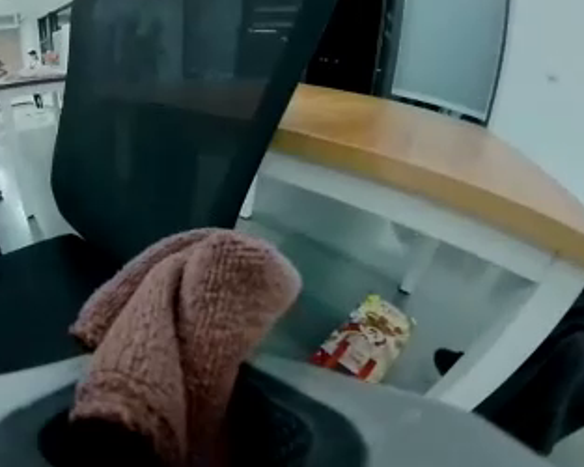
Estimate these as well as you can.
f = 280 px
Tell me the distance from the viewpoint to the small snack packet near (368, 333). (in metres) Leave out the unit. 0.897
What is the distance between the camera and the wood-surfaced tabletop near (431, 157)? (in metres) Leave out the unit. 0.310
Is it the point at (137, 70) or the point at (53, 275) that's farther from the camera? point at (53, 275)
